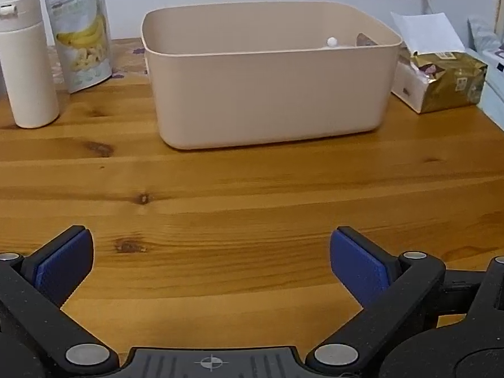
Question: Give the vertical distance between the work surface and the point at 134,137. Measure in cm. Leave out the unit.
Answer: 0.0

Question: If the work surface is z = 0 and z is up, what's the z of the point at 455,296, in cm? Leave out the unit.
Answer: 18.1

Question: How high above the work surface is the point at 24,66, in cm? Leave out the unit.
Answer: 8.8

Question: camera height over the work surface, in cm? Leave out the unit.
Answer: 26.0

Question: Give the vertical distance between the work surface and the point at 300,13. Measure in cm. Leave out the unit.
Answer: 10.1

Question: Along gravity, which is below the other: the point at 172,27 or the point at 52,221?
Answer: point at 52,221

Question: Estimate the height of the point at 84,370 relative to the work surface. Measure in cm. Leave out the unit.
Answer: 19.9

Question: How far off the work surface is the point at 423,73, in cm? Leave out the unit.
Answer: 5.6

